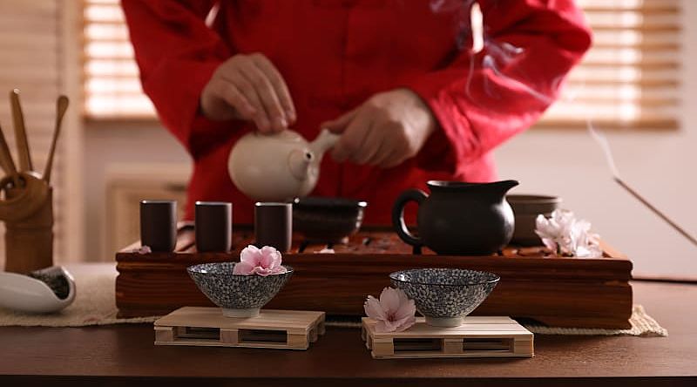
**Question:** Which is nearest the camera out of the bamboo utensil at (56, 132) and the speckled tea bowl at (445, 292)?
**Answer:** That's the speckled tea bowl.

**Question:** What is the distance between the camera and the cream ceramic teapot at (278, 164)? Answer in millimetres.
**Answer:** The depth is 1465 mm.

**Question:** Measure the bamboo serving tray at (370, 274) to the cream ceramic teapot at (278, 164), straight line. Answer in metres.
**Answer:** I get 0.260 m.

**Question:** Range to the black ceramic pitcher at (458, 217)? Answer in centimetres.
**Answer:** Around 124.3 cm.

